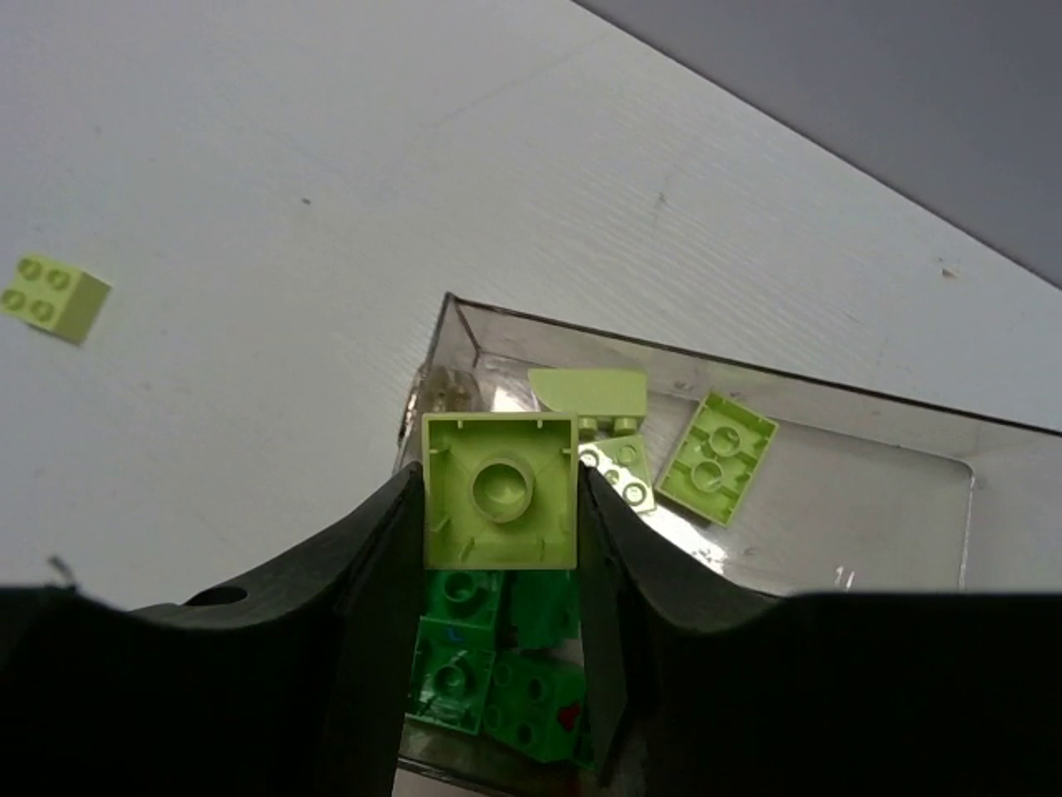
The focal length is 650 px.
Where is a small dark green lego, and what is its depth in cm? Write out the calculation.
Position in the image: (536, 704)
Opposite edges: (524, 752), (546, 660)
Size in the image = √((546 - 524)² + (752 - 660)²) = 95 px
Actual size ≈ 3.2 cm
Depth = focal length · actual size / size in the image = 650 · 3.2 / 95 = 21.9 cm
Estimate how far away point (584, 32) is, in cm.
33.0
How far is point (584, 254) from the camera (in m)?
0.305
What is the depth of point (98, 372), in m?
0.310
